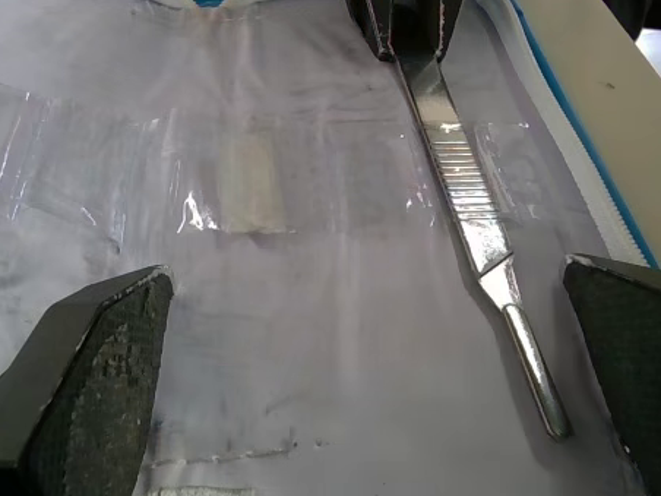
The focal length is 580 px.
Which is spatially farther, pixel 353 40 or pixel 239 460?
pixel 353 40

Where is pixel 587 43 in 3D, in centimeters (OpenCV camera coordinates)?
(7.0, -5.6, 15.7)

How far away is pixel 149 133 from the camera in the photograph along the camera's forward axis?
0.400 feet

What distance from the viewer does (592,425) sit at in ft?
0.290

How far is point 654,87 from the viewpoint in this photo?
14.7 cm

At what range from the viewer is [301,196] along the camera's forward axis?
0.114m

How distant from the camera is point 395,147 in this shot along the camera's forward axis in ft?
0.408

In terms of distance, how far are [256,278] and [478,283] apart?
0.129 feet

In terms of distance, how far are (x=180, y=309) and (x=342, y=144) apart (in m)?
0.051

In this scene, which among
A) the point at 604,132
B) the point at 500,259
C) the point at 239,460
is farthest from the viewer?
the point at 604,132

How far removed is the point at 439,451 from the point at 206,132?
0.079m

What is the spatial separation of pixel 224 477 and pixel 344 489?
17 mm

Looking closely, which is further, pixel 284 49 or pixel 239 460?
pixel 284 49

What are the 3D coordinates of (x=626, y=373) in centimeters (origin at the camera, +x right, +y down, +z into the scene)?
(4.1, 1.7, 8.2)

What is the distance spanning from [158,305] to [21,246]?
0.031 meters

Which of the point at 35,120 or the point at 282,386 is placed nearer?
the point at 282,386

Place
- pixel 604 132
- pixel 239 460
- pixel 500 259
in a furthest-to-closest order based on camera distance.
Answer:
pixel 604 132 → pixel 500 259 → pixel 239 460

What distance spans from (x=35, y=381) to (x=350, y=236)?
0.203 ft

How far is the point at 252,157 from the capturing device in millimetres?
120

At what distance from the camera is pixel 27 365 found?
0.063 meters

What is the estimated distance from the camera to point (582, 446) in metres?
0.086

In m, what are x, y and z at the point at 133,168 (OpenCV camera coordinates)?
(-0.040, -0.016, 0.115)

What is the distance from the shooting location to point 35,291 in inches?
3.76
